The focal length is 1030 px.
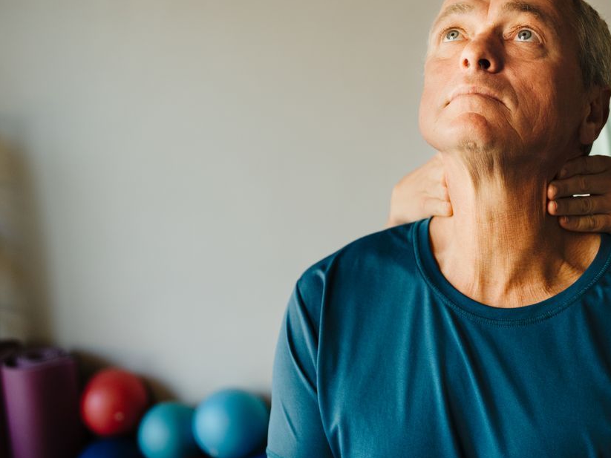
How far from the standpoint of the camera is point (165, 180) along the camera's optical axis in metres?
3.22

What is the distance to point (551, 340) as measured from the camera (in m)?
1.10

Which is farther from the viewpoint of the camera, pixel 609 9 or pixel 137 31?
pixel 137 31

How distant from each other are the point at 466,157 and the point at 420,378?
250 mm

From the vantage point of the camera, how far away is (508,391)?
1.09m

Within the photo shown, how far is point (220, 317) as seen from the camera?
324 centimetres

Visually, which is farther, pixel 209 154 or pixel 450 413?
pixel 209 154

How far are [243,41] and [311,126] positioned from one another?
326 mm

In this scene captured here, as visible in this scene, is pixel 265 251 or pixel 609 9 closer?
pixel 609 9

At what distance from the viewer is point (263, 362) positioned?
322 centimetres

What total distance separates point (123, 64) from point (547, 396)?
7.77 feet

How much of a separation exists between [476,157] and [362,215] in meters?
1.91

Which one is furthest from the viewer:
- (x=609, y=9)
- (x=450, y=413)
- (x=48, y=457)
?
(x=48, y=457)

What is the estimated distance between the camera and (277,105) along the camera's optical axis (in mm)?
3055

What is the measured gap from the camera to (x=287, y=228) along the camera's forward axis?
3116 mm

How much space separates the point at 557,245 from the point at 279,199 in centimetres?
198

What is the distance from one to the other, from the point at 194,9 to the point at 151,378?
118 cm

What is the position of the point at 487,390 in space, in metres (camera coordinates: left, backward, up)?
(-0.20, -1.11, -0.17)

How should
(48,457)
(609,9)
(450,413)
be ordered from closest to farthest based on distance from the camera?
1. (450,413)
2. (609,9)
3. (48,457)

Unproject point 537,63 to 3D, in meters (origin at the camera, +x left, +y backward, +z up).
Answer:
(-0.26, -1.13, 0.18)

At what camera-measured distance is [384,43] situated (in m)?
2.92

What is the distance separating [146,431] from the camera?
311 cm

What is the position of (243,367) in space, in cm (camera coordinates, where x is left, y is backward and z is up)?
(19, -324, -43)
